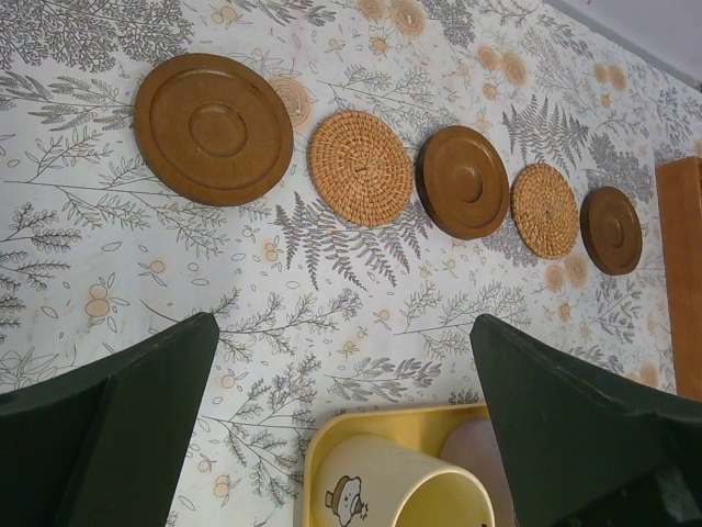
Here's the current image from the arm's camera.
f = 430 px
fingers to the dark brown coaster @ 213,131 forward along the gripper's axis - 18.5 centimetres
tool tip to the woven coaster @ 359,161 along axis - 21.4 centimetres
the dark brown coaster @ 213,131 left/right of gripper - left
